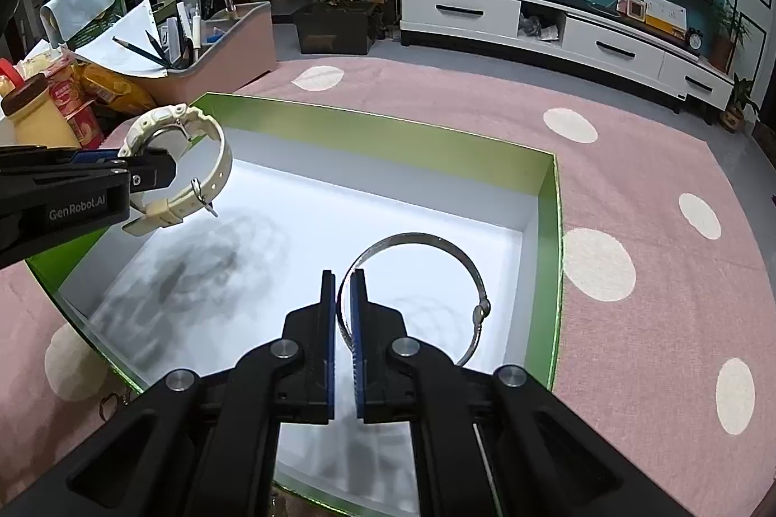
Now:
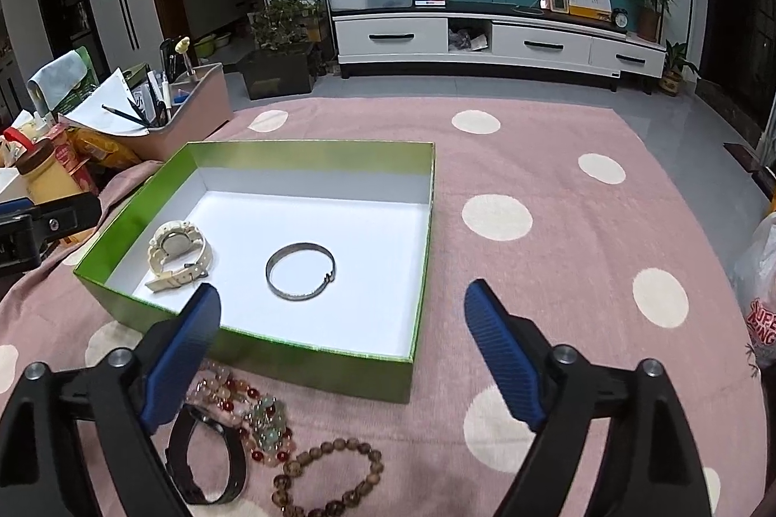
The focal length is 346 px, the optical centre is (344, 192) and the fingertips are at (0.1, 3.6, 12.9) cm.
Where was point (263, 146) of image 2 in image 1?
[309, 111]
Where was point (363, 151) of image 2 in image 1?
[455, 145]
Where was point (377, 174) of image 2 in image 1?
[466, 180]
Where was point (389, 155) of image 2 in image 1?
[491, 158]
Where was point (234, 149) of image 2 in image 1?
[269, 109]
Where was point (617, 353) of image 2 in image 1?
[686, 465]
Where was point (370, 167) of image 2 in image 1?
[458, 168]
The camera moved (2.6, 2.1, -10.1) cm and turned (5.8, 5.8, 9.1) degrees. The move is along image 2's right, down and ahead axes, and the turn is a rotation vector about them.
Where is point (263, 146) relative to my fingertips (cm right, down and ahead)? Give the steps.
In image 1: (309, 111)
Lens distortion: small
With the camera's turn undone = (309, 111) rotated by (-5.8, -5.8, -9.1) degrees = (264, 155)
Parallax in y = 155 - 146 = 9 px, too small to triangulate
Depth: about 34.2 cm
Right of the camera: about -8.3 cm
Down from the camera: about -4.7 cm
From the fingertips = (right, down, depth) - fingertips = (-8.3, -4.7, 34.2) - (0.1, 3.6, 12.9) = (-8.4, -8.3, 21.3) cm
Between the fingers? no
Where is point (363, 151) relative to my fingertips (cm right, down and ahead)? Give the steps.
In image 1: (455, 145)
Lens distortion: small
With the camera's turn undone = (455, 145) rotated by (-5.8, -5.8, -9.1) degrees = (411, 167)
Parallax in x = 411 - 363 = 48 px
Pixels from centre = 411 - 344 = 67 px
Depth = (focal length * move right - pixels from centre * move ahead) / parallax = (346 * 2.6 - 67 * (-10.1)) / 48 = (899.6 - (-676.7)) / 48 = 1576.3 / 48 = 32.8 cm
Right of the camera = (x - centre x) * depth / focal length = (363 - 344) * 32.8 / 346 = 1.8 cm
Down from the camera = (y - centre y) * depth / focal length = (151 - 192) * 32.8 / 346 = -3.9 cm
From the fingertips = (right, down, depth) - fingertips = (1.8, -3.9, 32.8) - (0.1, 3.6, 12.9) = (1.7, -7.5, 19.9) cm
Between the fingers? no
